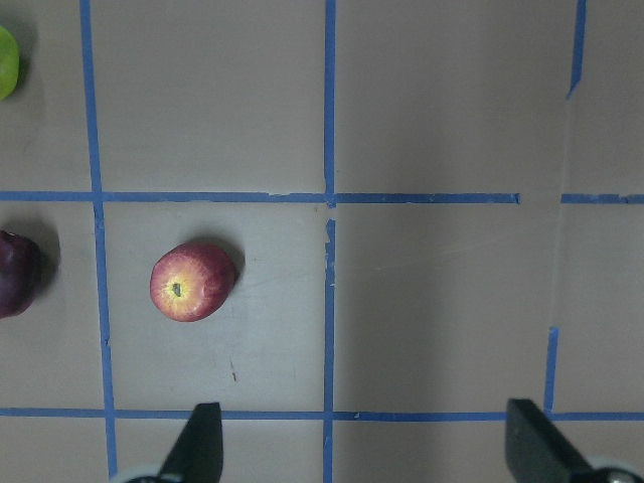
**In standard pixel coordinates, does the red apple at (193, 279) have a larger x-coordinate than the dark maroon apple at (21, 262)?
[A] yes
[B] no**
A

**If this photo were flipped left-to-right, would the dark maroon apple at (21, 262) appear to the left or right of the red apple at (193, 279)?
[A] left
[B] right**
B

